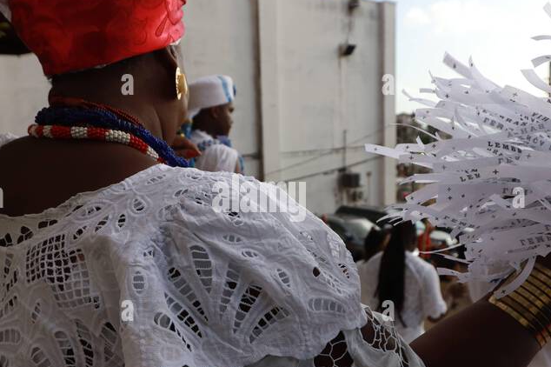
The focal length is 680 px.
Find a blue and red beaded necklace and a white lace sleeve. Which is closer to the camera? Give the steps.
Blue and red beaded necklace: at (101, 128), depth ≈ 74.3 cm
White lace sleeve: at (228, 278), depth ≈ 62.2 cm
Compare the depths: 62.2 < 74.3
Closer: white lace sleeve
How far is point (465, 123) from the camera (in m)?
0.80
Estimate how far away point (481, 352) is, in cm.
67.1
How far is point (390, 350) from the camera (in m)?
0.64
